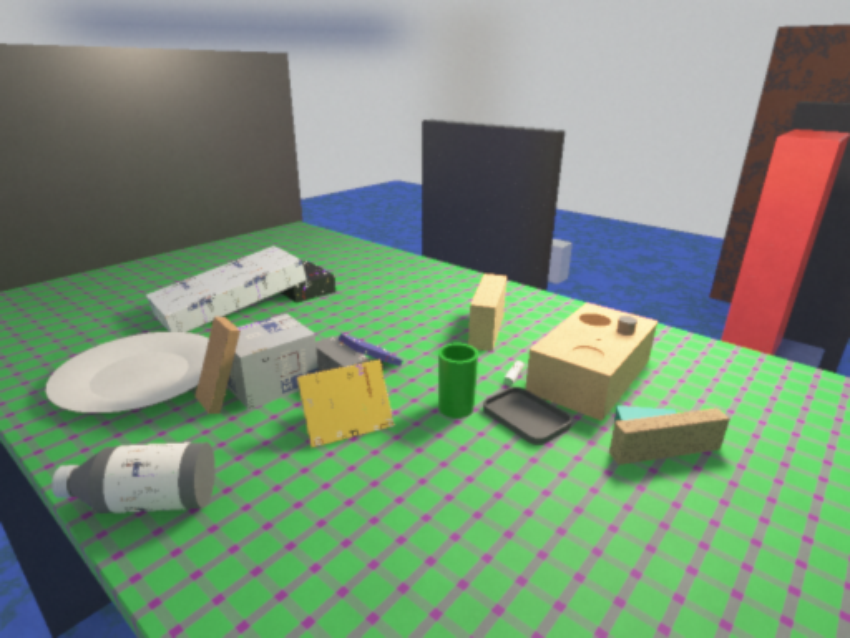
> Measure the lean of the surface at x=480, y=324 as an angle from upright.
approximately 0 deg
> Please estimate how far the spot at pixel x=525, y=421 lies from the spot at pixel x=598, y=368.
approximately 11.2 centimeters
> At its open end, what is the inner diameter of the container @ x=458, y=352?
approximately 4.2 centimeters
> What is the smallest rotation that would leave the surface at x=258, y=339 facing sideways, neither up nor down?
approximately 90 deg
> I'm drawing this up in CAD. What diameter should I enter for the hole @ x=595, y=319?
approximately 4.8 centimeters
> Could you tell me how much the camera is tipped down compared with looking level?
approximately 25 deg
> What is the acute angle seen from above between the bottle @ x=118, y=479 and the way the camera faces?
approximately 85 deg
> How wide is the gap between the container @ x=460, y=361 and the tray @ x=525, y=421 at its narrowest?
approximately 1.1 centimeters
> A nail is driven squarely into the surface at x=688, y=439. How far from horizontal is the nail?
approximately 0 deg
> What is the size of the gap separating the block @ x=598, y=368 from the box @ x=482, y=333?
approximately 9.4 centimeters
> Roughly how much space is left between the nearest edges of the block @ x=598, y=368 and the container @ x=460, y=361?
approximately 8.0 centimeters
